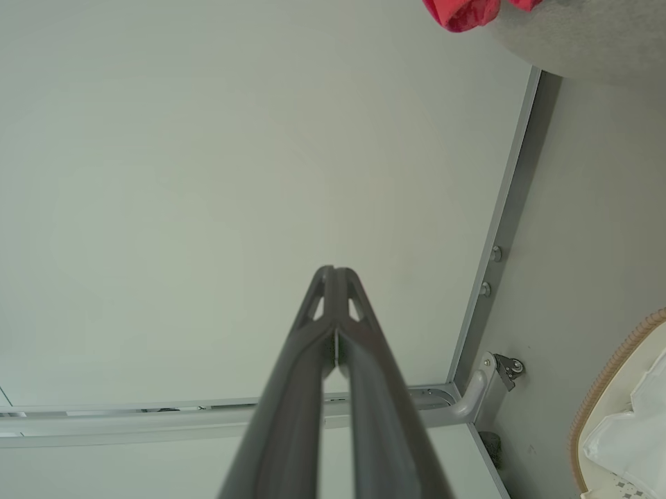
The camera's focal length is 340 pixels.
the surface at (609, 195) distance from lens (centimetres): 52.8
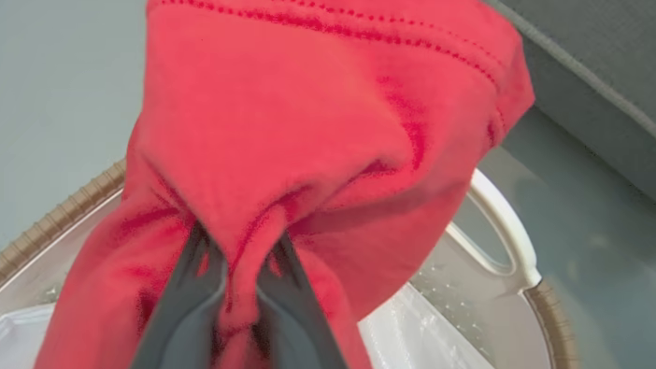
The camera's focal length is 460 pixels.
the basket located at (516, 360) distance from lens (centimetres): 25.5
